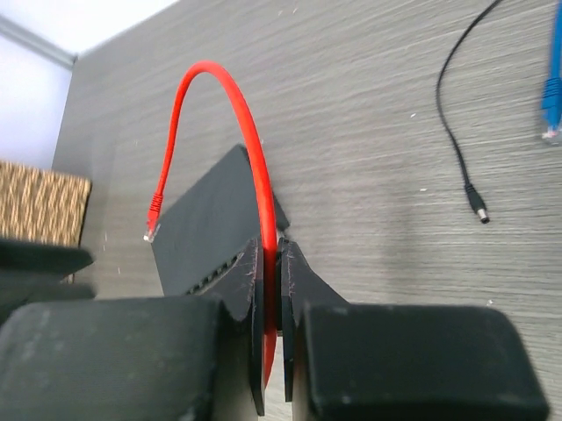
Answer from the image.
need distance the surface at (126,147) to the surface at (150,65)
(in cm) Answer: 13.5cm
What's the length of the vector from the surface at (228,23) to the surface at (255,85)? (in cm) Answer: 12.1cm
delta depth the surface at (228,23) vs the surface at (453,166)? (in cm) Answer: 18.9cm
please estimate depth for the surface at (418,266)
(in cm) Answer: 25.3cm
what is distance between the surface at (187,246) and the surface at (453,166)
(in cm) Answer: 26.0cm
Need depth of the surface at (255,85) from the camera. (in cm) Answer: 39.0cm
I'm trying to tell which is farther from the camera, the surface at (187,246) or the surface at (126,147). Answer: The surface at (126,147)
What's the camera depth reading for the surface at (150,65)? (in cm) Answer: 53.1cm
